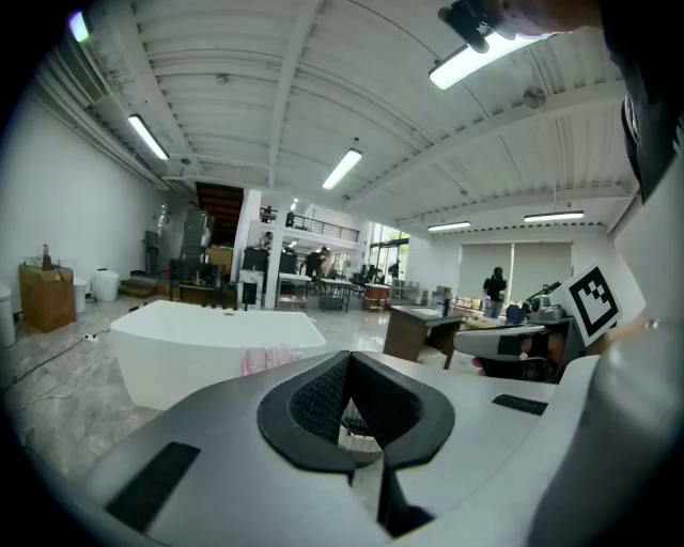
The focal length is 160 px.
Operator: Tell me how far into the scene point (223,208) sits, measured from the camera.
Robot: Point (223,208) is at a depth of 3.72 metres.
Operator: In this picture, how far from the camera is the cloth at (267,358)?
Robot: Seen from the camera, the cloth at (267,358) lies at a depth of 0.82 metres.
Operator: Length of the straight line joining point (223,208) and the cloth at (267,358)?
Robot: A straight line from point (223,208) to the cloth at (267,358) would be 4.80 metres long.
